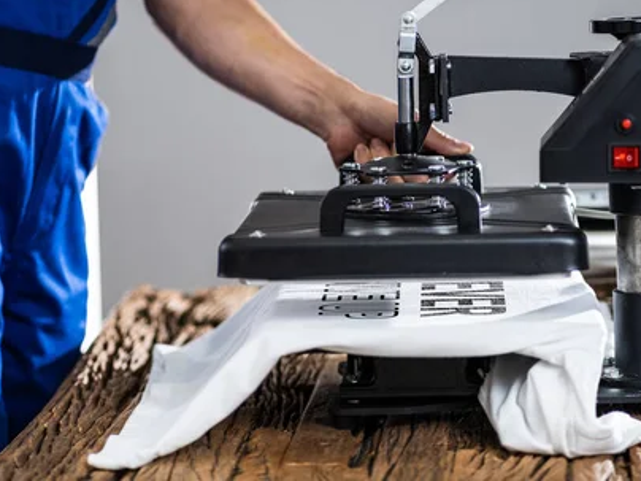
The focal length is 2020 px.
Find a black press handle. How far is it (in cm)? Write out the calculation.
Pixel: (395, 191)
Edges: (321, 205), (479, 202)
Apparent size = √((479 - 321)² + (205 - 202)²) = 158 px
True size ≈ 15.5 cm
Distance from the camera = focal length · true size / apparent size = 2020 · 15.5 / 158 = 198.2 cm
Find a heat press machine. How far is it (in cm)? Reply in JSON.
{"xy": [503, 216], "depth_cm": 206.8}
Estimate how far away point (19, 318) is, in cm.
256.3
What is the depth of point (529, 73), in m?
2.111
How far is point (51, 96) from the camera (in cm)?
253.6
